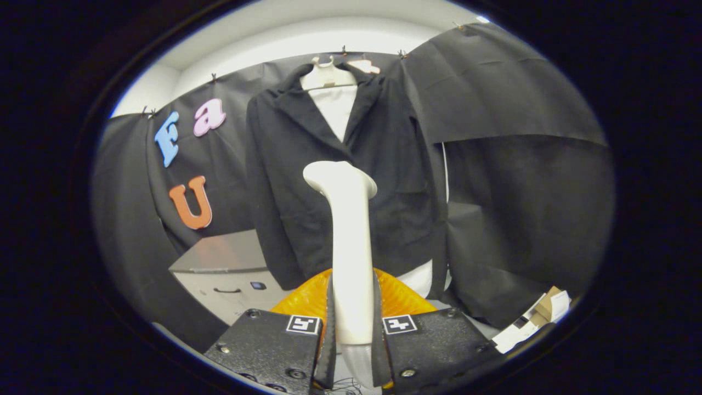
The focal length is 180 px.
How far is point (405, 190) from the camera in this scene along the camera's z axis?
39.0 centimetres

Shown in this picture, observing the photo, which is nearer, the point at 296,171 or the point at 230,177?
the point at 296,171

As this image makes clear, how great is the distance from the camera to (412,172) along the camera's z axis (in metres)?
0.393

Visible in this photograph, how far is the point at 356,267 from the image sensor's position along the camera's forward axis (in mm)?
114

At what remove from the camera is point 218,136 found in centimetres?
60.4

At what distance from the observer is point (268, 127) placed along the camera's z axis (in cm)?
31.6

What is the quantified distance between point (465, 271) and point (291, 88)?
1373 millimetres

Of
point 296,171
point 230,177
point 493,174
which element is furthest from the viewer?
point 230,177

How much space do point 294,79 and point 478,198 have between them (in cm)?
98.0

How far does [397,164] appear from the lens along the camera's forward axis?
0.386 m

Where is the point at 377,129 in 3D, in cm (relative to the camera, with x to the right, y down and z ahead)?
(4.8, -18.3, 36.7)

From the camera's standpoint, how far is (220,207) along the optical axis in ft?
2.259

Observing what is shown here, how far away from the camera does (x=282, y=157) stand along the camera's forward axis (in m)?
0.328

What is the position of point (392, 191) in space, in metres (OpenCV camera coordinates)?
(0.081, -0.022, 0.388)

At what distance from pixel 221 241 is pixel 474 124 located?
3.830ft

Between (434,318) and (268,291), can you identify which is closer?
(434,318)

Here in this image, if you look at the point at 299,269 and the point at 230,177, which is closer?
the point at 299,269

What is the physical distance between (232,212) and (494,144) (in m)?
1.258

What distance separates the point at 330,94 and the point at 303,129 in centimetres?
12.6

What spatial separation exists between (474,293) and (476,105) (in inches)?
50.97

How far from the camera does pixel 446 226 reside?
102.4 centimetres

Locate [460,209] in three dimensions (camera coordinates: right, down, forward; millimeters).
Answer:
(622, 63, 913)

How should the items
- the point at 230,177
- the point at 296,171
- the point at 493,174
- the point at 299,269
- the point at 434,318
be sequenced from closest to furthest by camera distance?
the point at 434,318 < the point at 296,171 < the point at 299,269 < the point at 493,174 < the point at 230,177
